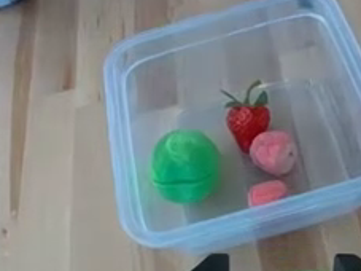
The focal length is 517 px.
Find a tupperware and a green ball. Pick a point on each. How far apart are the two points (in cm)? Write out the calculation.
Tupperware: at (226, 21), depth: about 37.8 cm
Green ball: at (185, 165), depth: about 34.8 cm
Gap across the image: about 11.0 cm
Depth gap = 37.8 - 34.8 = 3.0 cm
Straight-line distance = sqrt(gap across the image^2 + depth gap^2) = sqrt(11.0^2 + 3.0^2) = 11.4 cm
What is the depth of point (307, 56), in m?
0.421
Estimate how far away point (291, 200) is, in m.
0.302
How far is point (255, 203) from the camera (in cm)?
35.2
